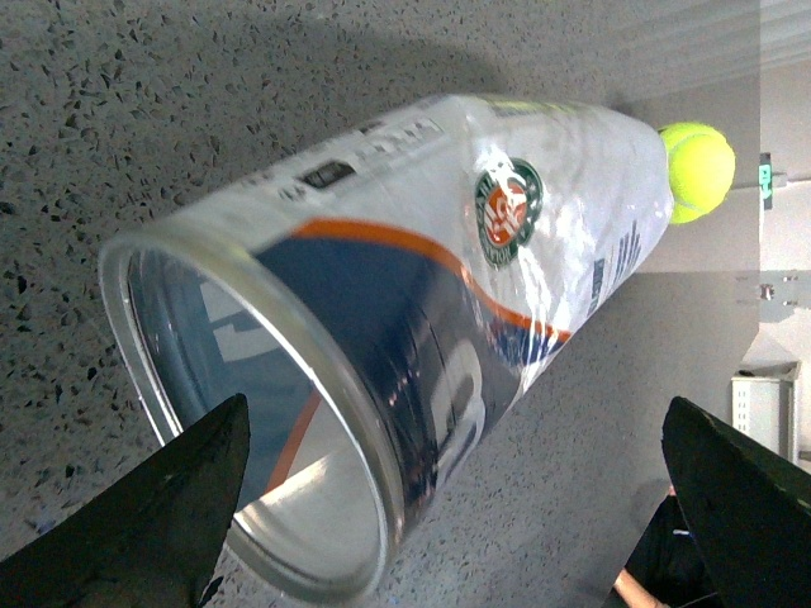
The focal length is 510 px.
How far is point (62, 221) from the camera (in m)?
0.10
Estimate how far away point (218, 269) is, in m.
0.07
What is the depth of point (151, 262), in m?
0.11
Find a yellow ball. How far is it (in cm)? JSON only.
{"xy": [700, 152], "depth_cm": 32.7}
